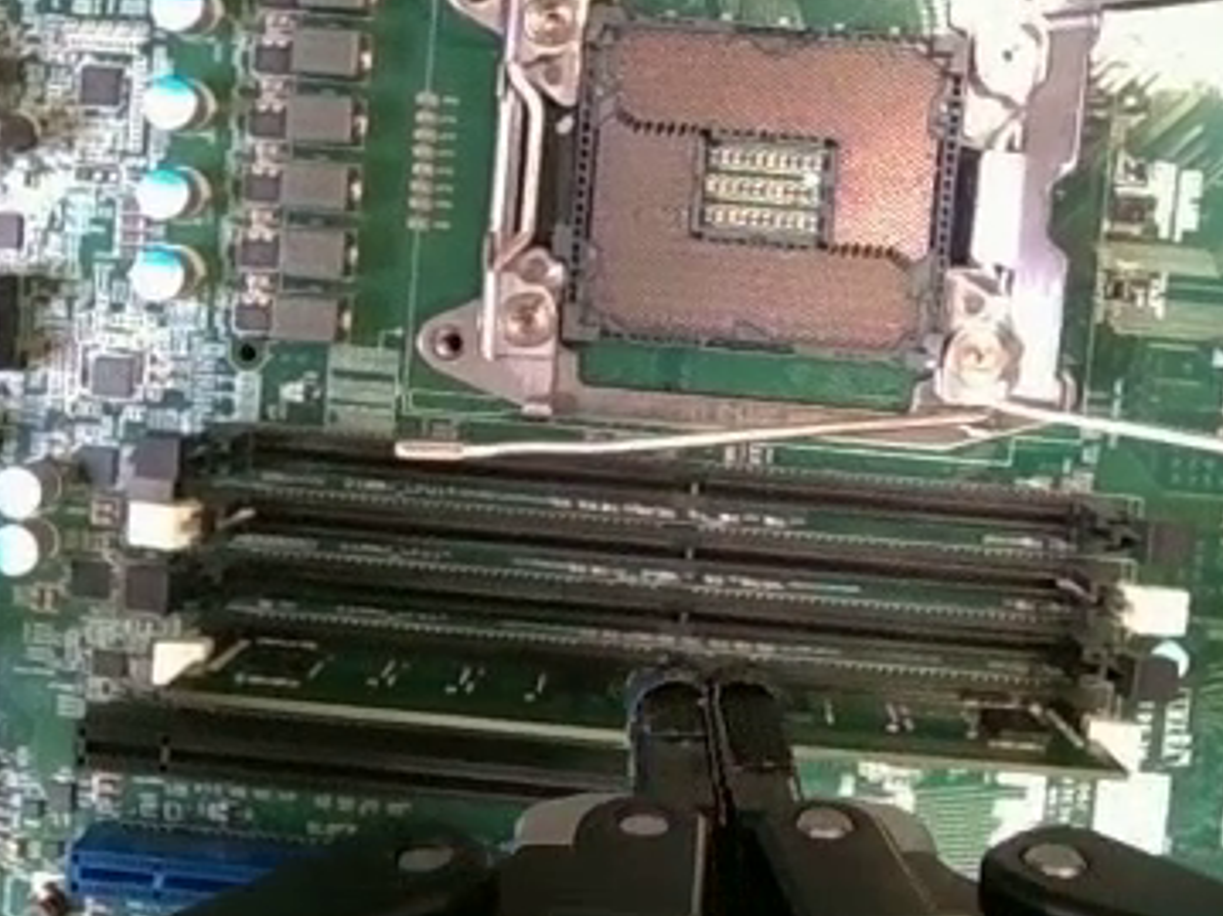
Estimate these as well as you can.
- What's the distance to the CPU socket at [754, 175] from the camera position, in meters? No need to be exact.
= 0.21
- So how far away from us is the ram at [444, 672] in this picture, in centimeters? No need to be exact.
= 21
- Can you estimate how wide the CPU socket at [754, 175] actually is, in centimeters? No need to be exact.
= 6
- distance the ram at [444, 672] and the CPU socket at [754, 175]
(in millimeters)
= 92
